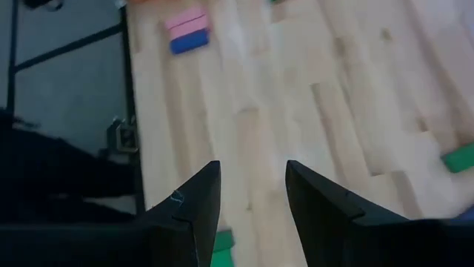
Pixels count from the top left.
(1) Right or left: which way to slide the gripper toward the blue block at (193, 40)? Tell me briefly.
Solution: Pretty sure it's left.
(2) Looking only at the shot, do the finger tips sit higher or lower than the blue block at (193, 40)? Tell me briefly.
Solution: The finger tips are lower in the shot.
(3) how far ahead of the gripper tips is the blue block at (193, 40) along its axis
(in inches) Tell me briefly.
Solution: Looks like 14.9 in.
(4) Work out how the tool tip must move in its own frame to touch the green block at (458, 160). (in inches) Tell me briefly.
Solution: Shift 10.4 in right, 3.2 in down and 6.7 in forward.
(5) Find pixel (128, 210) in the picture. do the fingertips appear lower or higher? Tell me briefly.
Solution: The fingertips are higher in the picture.
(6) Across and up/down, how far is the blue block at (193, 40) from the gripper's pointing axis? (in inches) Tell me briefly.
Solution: It's 3.5 in left and 2.3 in up.
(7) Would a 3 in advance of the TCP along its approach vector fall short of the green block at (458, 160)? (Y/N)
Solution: Y
